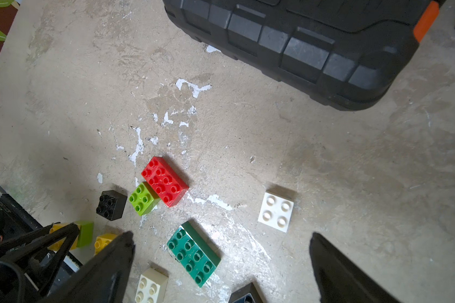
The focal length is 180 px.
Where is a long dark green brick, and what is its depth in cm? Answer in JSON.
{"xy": [194, 255], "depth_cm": 21.9}
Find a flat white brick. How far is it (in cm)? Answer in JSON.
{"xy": [276, 214], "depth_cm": 20.1}
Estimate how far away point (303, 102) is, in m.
0.228
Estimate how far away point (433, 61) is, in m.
0.195
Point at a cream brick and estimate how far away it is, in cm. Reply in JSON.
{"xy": [151, 286], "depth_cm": 23.3}
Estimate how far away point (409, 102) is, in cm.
19.7
